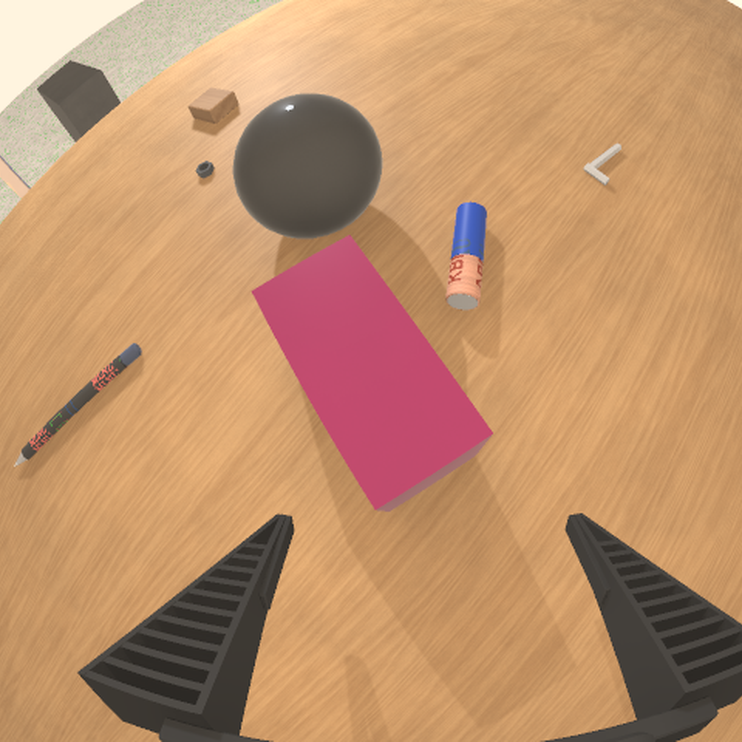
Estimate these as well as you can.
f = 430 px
**How far is it from the fingertips to the block near x=371, y=374?**
5.2 centimeters away.

**What's the left-right separation from the fingertips to the hex key?**
Around 10.3 centimeters right.

**Give me the side offset to the ball, measured from the fingertips.**
Roughly 4.4 centimeters left.

**What's the fingertip-to-target distance if the target is the pen?**
It measures 17.9 centimeters.

**Tell me the gap between the fingertips and the battery.**
roughly 10.8 centimeters

